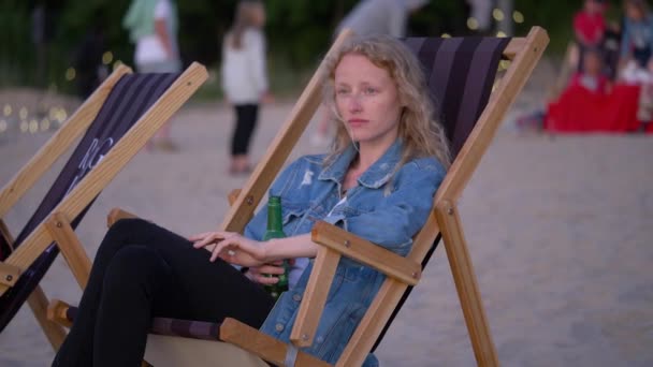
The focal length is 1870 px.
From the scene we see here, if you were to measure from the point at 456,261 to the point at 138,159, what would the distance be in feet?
38.2

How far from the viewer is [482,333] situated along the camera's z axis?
4980mm

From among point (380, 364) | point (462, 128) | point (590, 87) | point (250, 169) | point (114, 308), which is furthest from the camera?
point (590, 87)

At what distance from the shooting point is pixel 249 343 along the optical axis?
4.18m

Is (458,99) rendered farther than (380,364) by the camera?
No

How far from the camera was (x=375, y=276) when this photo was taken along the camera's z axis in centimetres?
481

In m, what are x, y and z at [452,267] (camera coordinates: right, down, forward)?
(0.33, 0.22, 4.89)

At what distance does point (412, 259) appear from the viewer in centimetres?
468

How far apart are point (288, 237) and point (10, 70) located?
28.2 metres

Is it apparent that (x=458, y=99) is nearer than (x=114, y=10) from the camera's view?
Yes

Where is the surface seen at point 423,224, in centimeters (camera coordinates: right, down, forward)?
(25, 11, 476)

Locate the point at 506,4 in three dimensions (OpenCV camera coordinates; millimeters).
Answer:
(2426, -2412, 25210)

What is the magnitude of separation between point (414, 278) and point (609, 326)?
244 cm

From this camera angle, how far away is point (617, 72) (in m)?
18.1

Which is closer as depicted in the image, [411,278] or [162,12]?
[411,278]

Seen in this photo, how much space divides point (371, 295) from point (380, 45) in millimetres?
700

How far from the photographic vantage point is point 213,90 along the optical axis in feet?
104

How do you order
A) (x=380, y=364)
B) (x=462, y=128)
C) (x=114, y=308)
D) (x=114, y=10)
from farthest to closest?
(x=114, y=10) > (x=380, y=364) > (x=462, y=128) > (x=114, y=308)

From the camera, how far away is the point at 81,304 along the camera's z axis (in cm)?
453

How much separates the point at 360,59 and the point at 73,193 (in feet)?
3.05

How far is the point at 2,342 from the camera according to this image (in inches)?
277

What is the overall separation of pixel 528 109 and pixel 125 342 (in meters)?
18.7

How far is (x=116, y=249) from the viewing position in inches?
183
